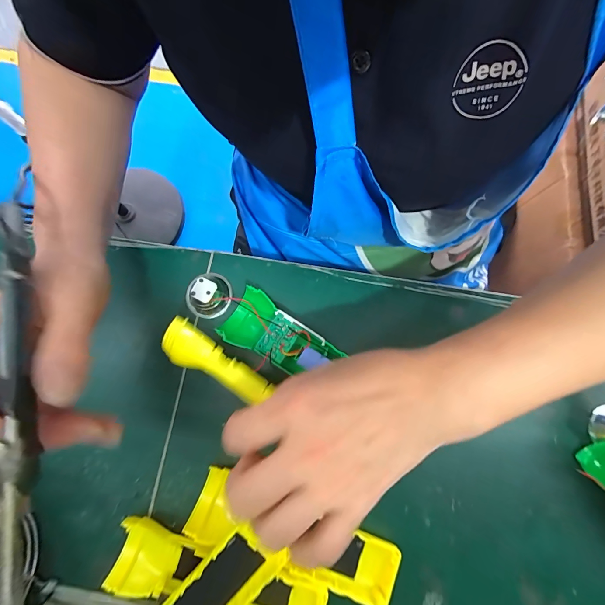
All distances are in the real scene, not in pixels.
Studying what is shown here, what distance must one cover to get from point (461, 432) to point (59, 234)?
0.280m

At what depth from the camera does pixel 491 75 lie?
15.6cm

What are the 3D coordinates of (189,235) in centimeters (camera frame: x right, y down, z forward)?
(-39.9, -23.8, 112.4)

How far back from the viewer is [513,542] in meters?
0.253

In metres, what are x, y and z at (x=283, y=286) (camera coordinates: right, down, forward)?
(-0.018, -0.015, 0.306)

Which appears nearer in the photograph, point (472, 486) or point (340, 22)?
point (340, 22)

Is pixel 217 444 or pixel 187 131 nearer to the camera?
pixel 217 444

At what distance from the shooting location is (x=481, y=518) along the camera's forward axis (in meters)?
0.259

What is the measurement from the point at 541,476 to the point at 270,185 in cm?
37.6

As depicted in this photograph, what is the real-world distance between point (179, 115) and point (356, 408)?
4.097ft

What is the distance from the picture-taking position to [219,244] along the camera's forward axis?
1160 mm

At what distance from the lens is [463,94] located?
0.541 ft

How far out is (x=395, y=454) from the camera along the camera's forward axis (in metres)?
0.169

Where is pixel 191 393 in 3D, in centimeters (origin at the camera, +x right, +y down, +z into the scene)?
(-10.1, 8.3, 29.0)

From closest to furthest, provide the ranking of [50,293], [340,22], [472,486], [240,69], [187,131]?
[340,22]
[50,293]
[240,69]
[472,486]
[187,131]

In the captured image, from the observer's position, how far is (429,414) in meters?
0.170

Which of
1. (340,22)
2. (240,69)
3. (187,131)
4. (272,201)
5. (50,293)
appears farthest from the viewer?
(187,131)

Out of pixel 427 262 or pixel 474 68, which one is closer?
pixel 474 68

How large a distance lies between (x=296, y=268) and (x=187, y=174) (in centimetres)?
102.6

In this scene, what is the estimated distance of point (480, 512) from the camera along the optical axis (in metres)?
0.260

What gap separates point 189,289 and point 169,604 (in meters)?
0.240

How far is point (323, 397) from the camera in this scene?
16.8 centimetres

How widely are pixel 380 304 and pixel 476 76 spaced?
0.186m
